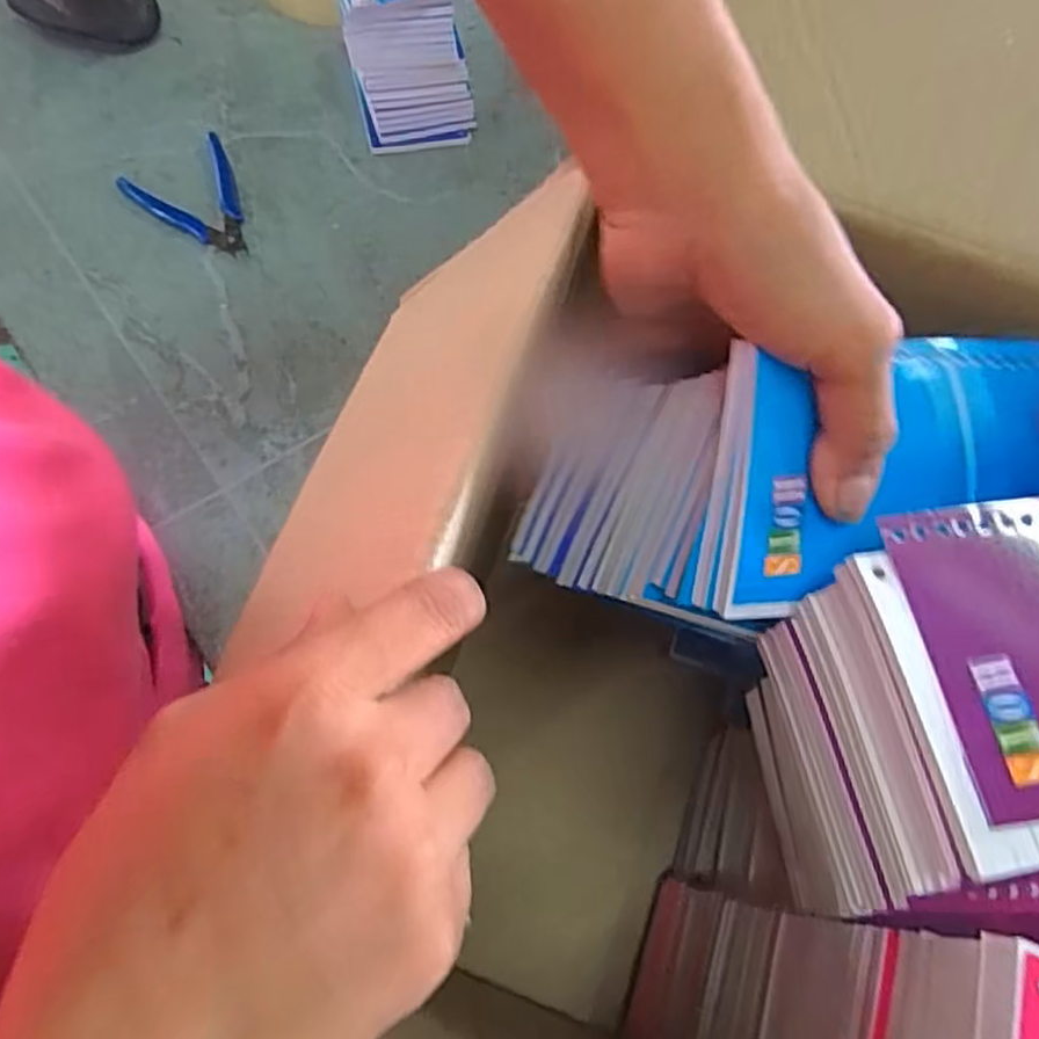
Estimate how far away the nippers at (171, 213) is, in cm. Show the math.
Edge pixels: (117, 178), (247, 250)
Actual size ≈ 11.6 cm
Apparent size = sqrt((247 - 117)^2 + (250 - 178)^2) = 149 px
Focal length ≈ 780 px
Distance = focal length * actual size / apparent size = 780 * 11.6 / 149 = 60.7 cm
